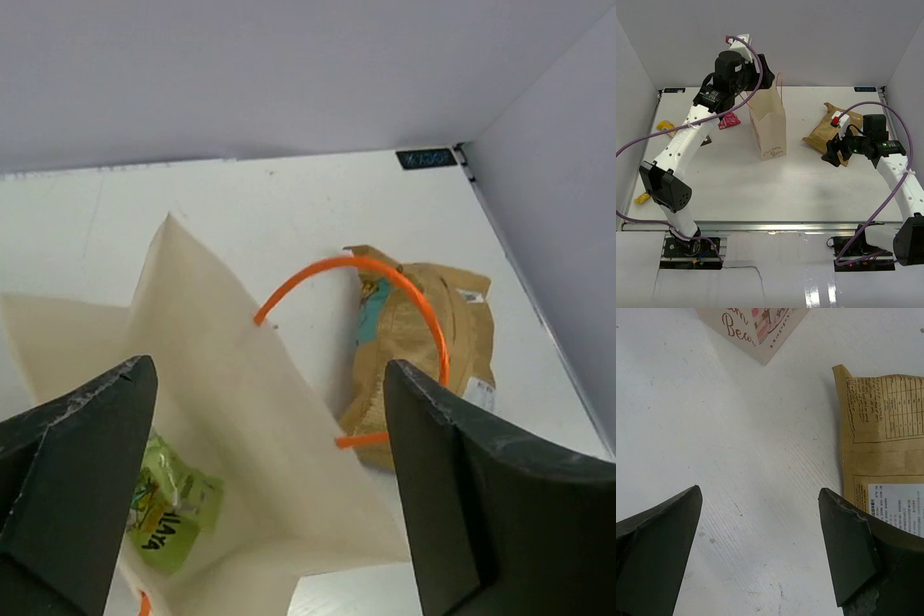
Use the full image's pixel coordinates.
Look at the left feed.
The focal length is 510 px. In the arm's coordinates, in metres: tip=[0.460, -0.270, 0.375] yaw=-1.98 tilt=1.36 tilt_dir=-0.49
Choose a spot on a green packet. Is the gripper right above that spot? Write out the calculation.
Green packet: pixel (169, 503)
Going straight down, the gripper lands at: (134, 496)
Offset right in the image ≈ 0.028 m
Offset up in the image ≈ -0.007 m
Image right, in the arm's axes = (cos(yaw), sin(yaw)) = (cos(-1.98), sin(-1.98)) = (-0.398, -0.917)
Image up, in the arm's axes = (-sin(yaw), cos(yaw)) = (0.917, -0.398)
Move = offset right × image right + offset up × image up = 0.028 × (-0.398, -0.917) + (-0.007) × (0.917, -0.398) = (-0.018, -0.023) m
New position = tip + move = (0.460, -0.270) + (-0.018, -0.023) = (0.442, -0.293) m
Distance to move = √((-0.018)² + (-0.023)²) = 0.029 m
Lined up (within 0.02 m)? 0.029 ≥ 0.02, so no
